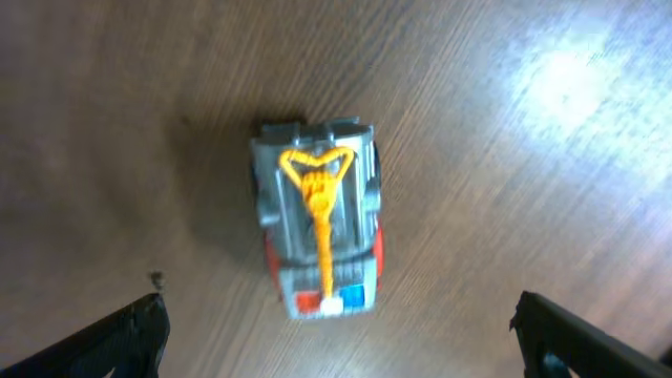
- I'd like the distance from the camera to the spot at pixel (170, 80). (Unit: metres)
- That's 0.170 m.
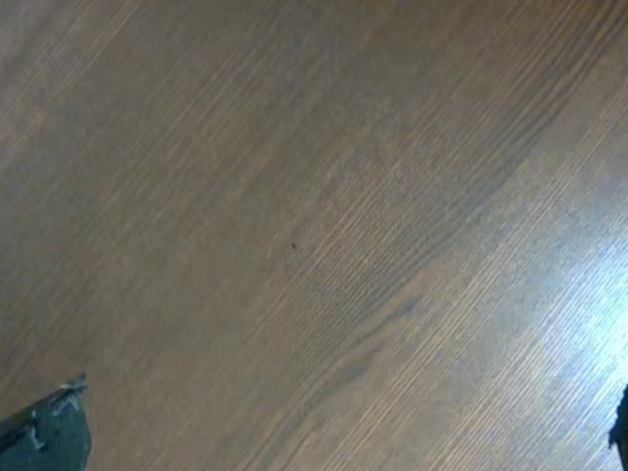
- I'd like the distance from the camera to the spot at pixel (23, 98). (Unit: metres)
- That's 0.371 m.
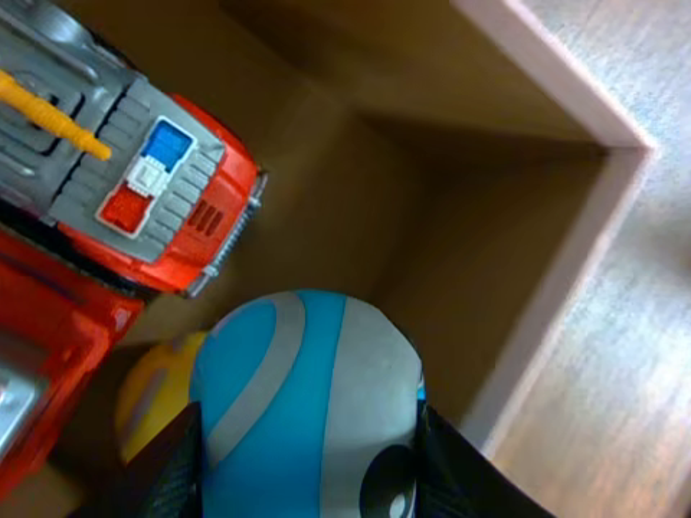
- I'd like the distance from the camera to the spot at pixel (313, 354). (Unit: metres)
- That's 0.081 m.
